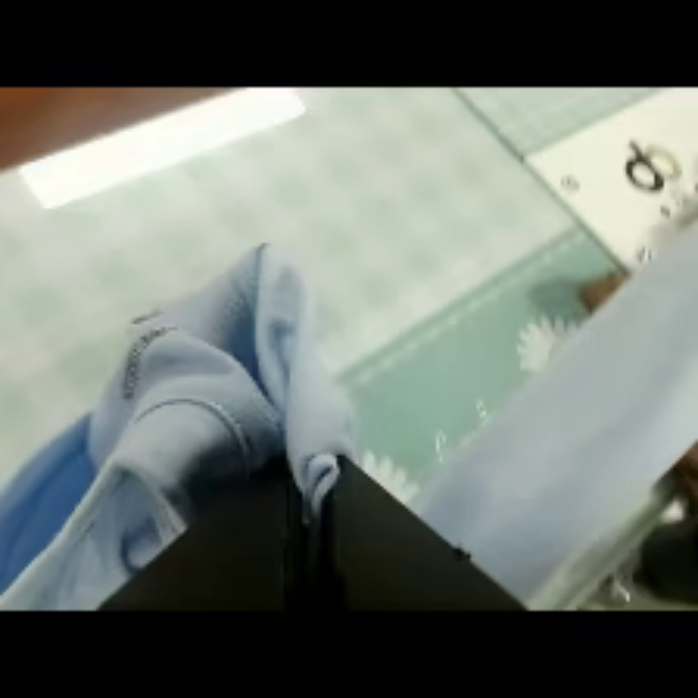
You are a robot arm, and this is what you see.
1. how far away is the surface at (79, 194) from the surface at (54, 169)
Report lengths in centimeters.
Roughly 3.6 centimeters in a straight line.
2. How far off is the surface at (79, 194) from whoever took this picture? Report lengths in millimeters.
I'd estimate 735 millimeters.
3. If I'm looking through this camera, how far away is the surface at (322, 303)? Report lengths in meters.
Close to 0.764 meters.
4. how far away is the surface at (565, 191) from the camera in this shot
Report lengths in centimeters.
94.0 centimeters, roughly.
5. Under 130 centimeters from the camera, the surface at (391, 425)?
Yes.
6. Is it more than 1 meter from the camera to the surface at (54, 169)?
No.
